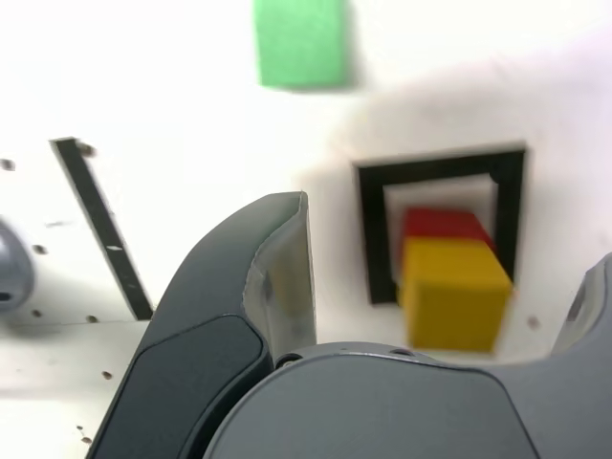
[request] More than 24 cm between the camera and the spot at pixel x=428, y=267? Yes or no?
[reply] No
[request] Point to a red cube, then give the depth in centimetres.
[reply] x=443, y=225, 21.0 cm
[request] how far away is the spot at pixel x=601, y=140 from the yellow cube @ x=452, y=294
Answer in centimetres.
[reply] 12.7 cm
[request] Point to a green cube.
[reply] x=299, y=41
